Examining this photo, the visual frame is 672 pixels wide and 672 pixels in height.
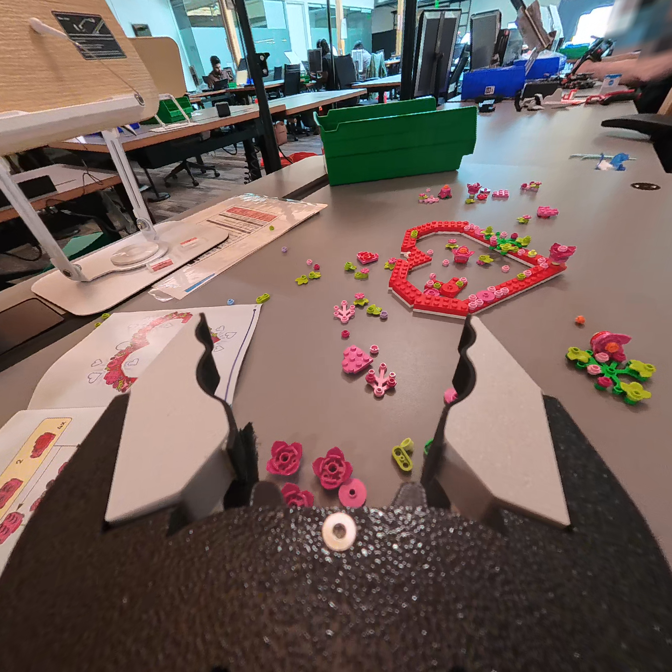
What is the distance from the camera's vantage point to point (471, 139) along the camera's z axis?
527 mm

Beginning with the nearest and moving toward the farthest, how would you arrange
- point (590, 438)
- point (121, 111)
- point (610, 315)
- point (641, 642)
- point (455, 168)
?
point (641, 642)
point (590, 438)
point (610, 315)
point (121, 111)
point (455, 168)

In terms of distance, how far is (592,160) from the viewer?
633 millimetres

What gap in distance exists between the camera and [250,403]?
215mm

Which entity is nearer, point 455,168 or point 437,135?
point 437,135

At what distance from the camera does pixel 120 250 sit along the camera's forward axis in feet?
1.311

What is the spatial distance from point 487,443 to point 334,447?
119 millimetres

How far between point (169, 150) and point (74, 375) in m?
1.711

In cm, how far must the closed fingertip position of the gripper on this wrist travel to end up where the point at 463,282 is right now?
19.5

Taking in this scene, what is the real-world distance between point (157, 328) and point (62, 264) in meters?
0.169

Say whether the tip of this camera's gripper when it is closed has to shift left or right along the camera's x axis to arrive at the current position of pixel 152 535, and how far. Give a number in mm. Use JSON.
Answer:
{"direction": "left", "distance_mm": 34}

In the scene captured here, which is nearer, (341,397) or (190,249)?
(341,397)

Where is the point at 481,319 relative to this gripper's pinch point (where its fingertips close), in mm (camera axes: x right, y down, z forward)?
(133, 0, 106)

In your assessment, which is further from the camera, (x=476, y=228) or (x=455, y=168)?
(x=455, y=168)

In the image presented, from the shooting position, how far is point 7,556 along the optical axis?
0.506 ft

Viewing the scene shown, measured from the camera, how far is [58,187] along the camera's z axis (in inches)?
47.78

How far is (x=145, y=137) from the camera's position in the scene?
1337 millimetres

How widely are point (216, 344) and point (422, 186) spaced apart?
1.556 feet

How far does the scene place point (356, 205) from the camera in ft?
1.589

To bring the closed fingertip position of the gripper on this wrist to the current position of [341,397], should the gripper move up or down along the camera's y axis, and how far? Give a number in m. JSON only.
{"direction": "down", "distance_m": 0.061}

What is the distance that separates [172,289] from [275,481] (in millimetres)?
273

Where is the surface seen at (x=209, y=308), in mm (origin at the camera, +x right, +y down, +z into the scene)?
(-138, -30, 306)

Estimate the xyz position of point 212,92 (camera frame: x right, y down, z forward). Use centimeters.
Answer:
(-218.3, -430.0, 497.4)

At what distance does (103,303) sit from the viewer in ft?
1.066

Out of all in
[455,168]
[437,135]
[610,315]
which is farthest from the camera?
[455,168]

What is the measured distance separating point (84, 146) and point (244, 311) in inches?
70.39

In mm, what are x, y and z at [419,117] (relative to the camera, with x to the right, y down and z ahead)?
(145, -383, 493)
